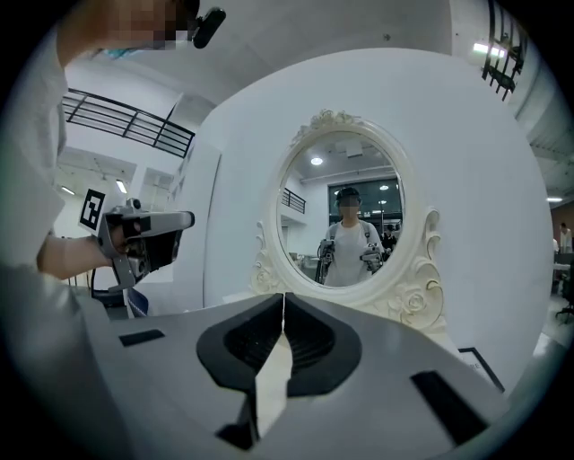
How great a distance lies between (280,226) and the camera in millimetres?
559

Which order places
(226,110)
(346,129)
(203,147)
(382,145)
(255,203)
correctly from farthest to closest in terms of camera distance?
(226,110), (203,147), (255,203), (346,129), (382,145)

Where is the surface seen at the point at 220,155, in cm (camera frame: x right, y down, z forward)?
(-62.9, -67.0, 110.1)

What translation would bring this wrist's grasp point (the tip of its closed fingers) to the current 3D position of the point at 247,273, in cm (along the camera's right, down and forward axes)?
(-20.3, 18.4, 56.0)

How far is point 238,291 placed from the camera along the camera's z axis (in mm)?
695

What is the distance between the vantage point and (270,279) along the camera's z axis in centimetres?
51.4

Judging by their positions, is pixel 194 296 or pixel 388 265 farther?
pixel 194 296

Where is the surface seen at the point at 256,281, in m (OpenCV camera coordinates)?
(-0.132, 0.231, 0.551)

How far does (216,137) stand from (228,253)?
1.482 metres

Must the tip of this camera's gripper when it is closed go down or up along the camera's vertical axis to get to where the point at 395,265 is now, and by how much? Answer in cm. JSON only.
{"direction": "down", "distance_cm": 4.2}

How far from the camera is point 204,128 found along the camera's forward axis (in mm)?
2065

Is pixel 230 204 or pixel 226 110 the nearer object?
pixel 230 204

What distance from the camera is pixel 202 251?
965 mm

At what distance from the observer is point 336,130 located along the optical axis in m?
0.443

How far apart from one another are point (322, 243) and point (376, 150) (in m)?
0.374

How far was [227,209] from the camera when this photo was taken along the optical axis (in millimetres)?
858

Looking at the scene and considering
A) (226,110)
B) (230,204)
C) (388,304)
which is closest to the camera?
(388,304)

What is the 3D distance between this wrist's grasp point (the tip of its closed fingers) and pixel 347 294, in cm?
32.2

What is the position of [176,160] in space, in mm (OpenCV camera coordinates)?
(-2403, -1453, 2255)

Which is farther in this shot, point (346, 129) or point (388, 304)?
point (346, 129)

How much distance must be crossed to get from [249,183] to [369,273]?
0.717 metres

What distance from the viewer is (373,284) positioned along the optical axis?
30.6cm

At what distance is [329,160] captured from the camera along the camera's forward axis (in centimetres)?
47.9

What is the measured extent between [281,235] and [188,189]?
86.5 cm

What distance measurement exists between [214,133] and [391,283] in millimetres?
2203

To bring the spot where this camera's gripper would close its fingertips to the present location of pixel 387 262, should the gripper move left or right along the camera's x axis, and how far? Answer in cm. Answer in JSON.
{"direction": "right", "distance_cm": 27.3}

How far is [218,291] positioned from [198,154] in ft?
3.571
